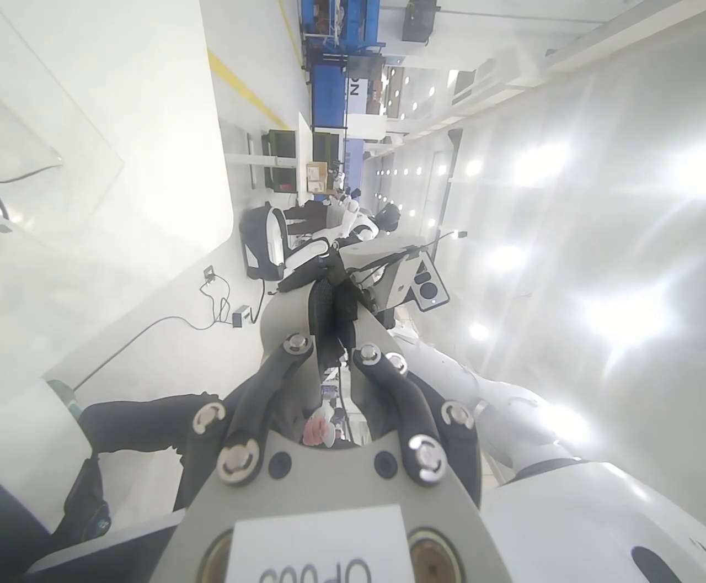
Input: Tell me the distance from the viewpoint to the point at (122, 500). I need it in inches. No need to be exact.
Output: Roughly 40 inches.
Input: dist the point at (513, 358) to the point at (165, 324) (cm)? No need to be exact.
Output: 507 centimetres or so.
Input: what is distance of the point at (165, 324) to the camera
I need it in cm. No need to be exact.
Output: It's 129 centimetres away.
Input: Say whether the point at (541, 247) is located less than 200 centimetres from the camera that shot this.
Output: nope
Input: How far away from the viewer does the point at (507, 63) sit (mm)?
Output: I'd say 4062 millimetres.
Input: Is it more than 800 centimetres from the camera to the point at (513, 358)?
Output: nope
